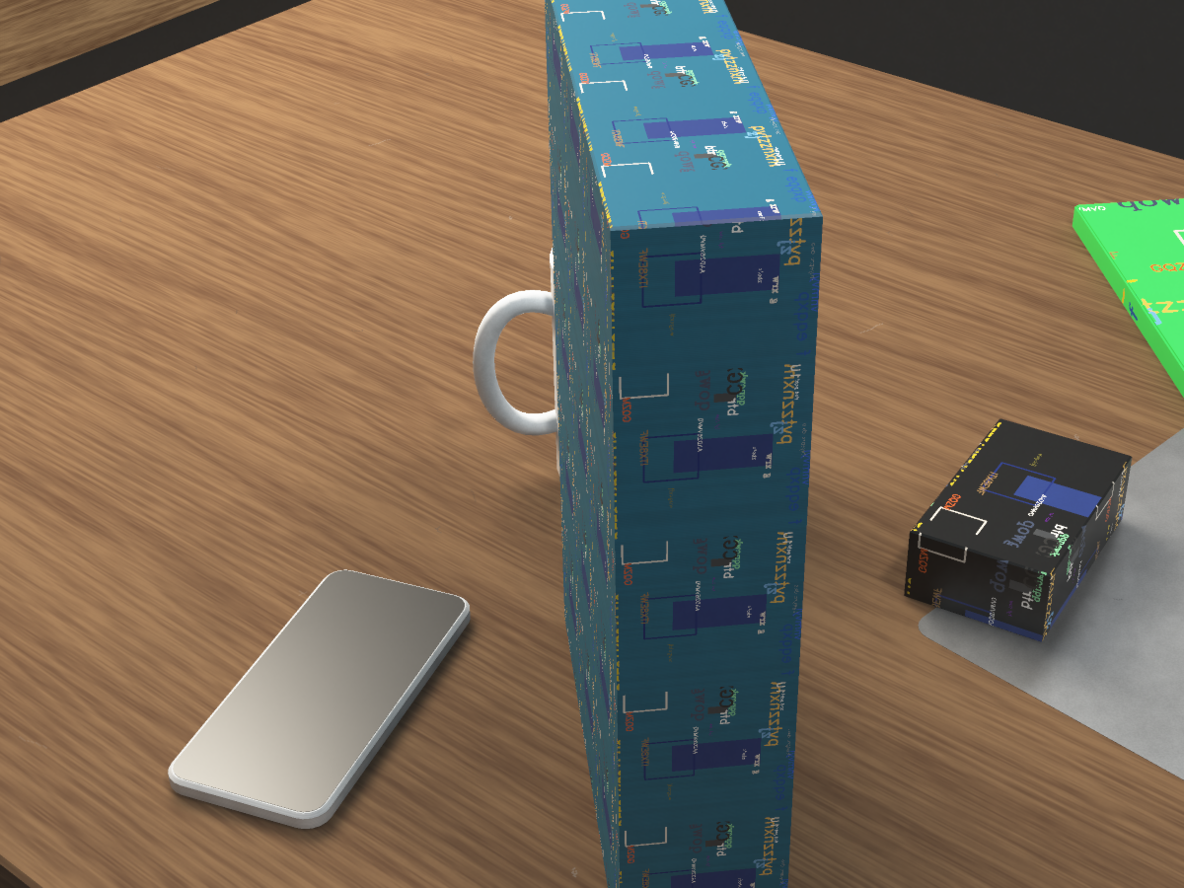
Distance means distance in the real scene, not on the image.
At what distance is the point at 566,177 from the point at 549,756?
241mm

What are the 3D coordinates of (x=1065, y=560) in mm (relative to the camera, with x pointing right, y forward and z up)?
(195, 812, -48)

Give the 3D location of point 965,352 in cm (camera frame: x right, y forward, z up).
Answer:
(19.1, 101.1, 4.7)

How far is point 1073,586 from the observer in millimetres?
840

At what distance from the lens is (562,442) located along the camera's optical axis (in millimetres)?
763

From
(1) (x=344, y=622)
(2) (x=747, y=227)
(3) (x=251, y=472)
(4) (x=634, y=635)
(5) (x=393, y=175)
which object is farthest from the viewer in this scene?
(5) (x=393, y=175)

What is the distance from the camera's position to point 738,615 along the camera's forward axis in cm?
59.4

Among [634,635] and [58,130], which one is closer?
[634,635]

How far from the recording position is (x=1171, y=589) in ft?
2.773

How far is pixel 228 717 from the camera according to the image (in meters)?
0.775

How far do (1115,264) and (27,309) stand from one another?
0.587 m

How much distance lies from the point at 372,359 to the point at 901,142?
1.292 ft

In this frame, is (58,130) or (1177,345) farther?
(58,130)

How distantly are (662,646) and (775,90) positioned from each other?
75.9 cm

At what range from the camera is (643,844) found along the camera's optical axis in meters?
0.643

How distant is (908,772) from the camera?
0.755 meters

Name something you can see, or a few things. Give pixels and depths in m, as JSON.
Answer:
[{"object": "phone", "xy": [321, 700], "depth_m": 0.783}]

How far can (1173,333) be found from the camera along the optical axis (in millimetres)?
998
